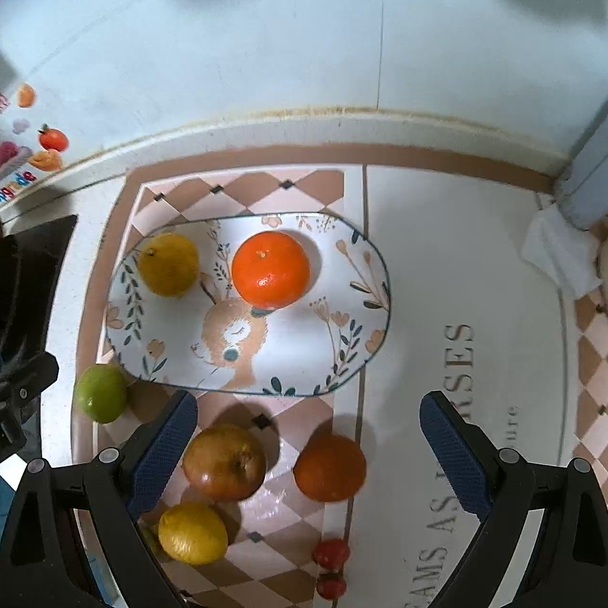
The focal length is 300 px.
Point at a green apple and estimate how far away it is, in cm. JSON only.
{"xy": [101, 392], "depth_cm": 22.3}
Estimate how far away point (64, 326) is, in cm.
29.7
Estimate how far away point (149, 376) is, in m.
0.24
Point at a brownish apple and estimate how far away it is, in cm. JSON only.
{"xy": [224, 461], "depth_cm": 18.8}
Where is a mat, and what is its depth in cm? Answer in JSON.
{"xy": [300, 507], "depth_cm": 22.1}
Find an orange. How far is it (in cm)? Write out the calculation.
Pixel: (271, 269)
Opposite edges: (250, 236), (290, 304)
Apparent size = √((290 − 250)² + (304 − 236)²) = 79 px
Real size ≈ 6.2 cm
Depth = focal length × real size ÷ apparent size = 300 × 6.2 ÷ 79 = 23.5 cm
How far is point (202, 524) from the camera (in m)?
0.18
